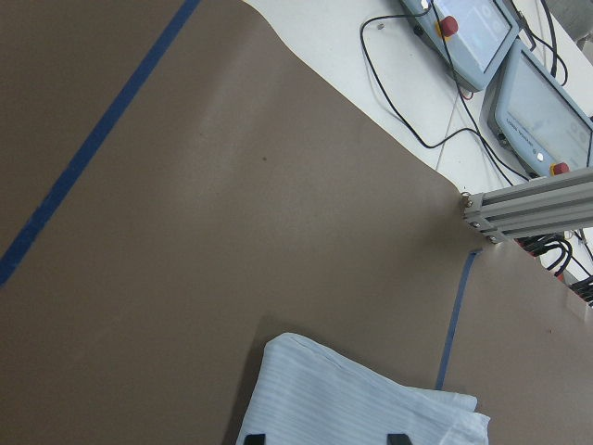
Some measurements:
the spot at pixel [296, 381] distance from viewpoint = 14.2 inches
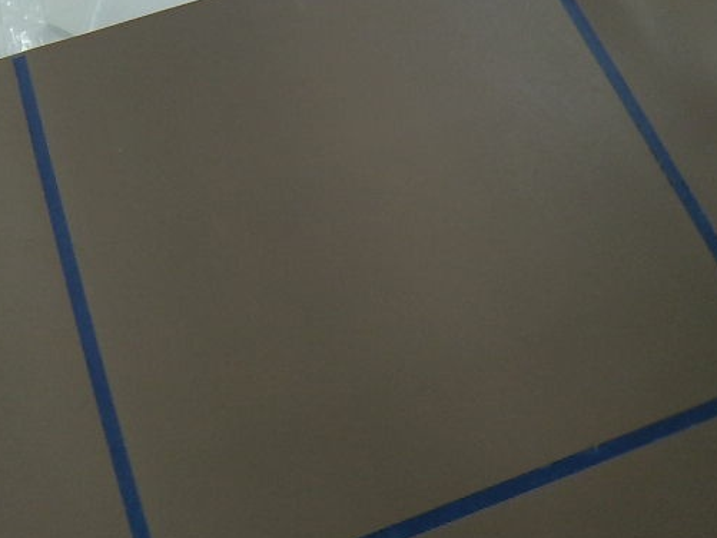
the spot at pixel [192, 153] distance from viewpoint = 18.0 inches
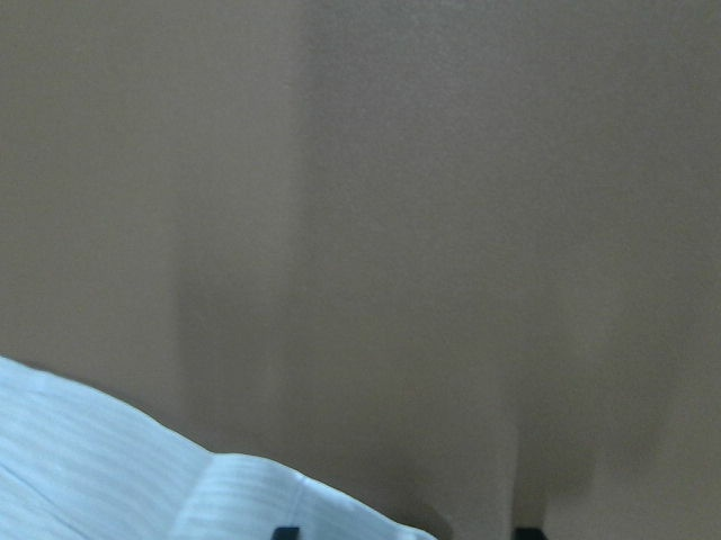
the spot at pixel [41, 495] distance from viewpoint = 6.3 inches
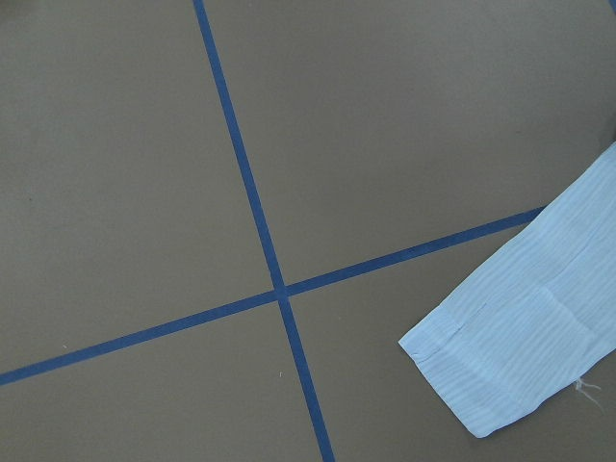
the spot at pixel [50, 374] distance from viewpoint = 15.9 inches
